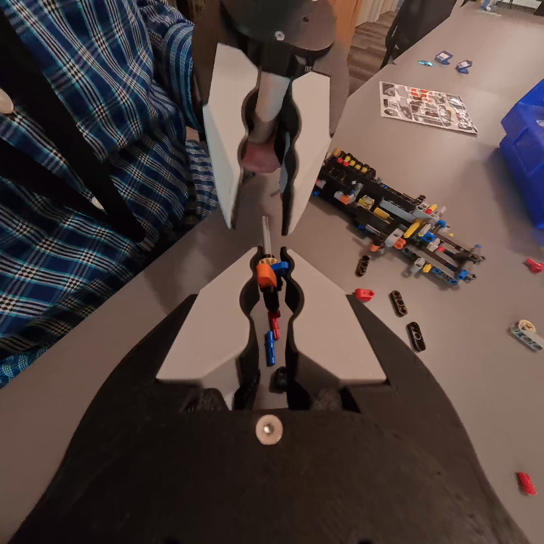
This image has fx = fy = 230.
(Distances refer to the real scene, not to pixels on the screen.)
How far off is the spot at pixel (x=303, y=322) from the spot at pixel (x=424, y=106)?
approx 0.535 meters
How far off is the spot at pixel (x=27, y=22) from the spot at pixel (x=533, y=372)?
approx 0.386 meters
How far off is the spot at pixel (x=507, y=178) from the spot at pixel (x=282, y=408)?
approx 0.420 meters
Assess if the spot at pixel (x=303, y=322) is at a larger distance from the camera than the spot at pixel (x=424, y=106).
No.
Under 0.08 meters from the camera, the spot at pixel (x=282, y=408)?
No.
